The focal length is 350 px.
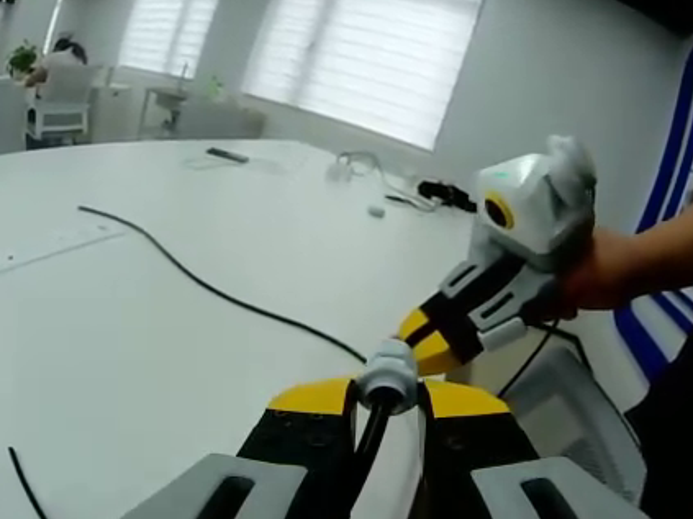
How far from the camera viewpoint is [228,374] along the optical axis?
359 millimetres

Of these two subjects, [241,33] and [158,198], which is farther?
[241,33]

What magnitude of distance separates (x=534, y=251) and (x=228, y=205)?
2.435 feet

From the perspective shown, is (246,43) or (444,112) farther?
(246,43)

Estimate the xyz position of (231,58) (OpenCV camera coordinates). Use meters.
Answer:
(-1.121, -1.820, 2.702)

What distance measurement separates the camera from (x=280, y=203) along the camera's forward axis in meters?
0.93

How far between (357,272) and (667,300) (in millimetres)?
1752

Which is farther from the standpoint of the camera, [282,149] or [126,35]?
[126,35]

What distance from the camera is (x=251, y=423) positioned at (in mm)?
310

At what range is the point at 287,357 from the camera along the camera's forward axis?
0.41 m

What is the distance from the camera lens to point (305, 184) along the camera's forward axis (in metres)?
1.20

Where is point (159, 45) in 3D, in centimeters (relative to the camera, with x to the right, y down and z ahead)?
(-225.6, -236.4, 301.3)

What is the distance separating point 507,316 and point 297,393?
160 mm

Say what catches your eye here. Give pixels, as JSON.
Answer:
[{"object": "white cable gland", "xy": [385, 375]}]

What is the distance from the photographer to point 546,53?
1744 millimetres

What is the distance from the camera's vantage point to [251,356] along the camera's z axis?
1.307ft

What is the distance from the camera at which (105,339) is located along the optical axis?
324mm

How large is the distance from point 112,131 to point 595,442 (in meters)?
3.97
